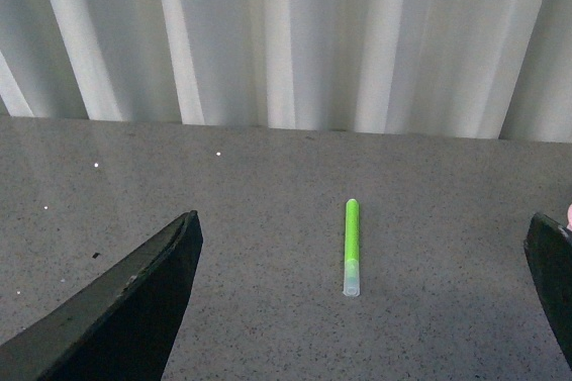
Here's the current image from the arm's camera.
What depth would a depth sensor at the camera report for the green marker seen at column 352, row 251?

Around 17.2 inches.

